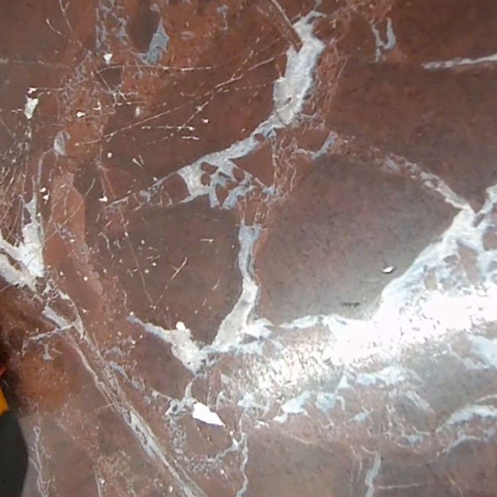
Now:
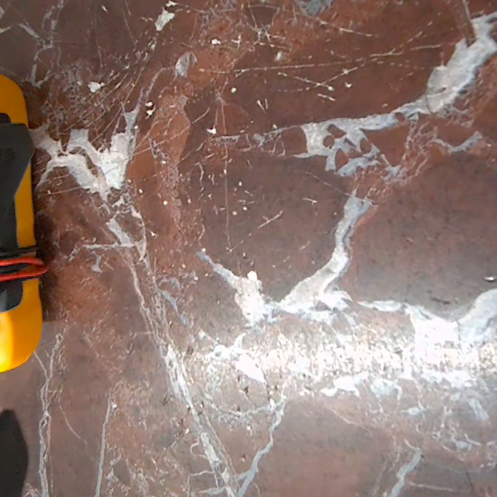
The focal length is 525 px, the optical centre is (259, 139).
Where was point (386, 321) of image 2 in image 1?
[309, 336]
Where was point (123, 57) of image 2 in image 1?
[8, 152]
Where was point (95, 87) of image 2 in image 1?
out of view
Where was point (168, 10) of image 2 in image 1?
[31, 97]
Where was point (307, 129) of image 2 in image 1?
[184, 173]
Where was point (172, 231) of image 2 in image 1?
[100, 303]
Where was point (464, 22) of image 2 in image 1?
[287, 30]
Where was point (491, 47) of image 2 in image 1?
[319, 46]
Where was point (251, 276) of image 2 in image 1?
[180, 326]
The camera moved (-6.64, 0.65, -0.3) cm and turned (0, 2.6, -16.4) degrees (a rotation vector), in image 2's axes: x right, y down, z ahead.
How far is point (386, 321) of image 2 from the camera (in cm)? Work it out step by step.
Same point in image 1: (309, 336)
Lens distortion: small, but non-square pixels can throw off triangulation
Depth by eye ≈ 22.5 cm
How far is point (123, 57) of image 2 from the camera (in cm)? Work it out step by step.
Same point in image 1: (8, 152)
Lens distortion: small
Corrected for the turn = (8, 152) rotated by (0, -2.6, 16.4) degrees = (-15, 76)
Shift in x = -15 − 123 = -138 px
Pixels from centre = -15 − 259 = -274 px
Depth = (focal length × move right − pixels from centre × move ahead) / shift = (525 × (-6.64) − (-274) × (-0.3)) / (-138) = (-3486 − 82.2) / (-138) = -3568.2 / (-138) = 25.9 cm
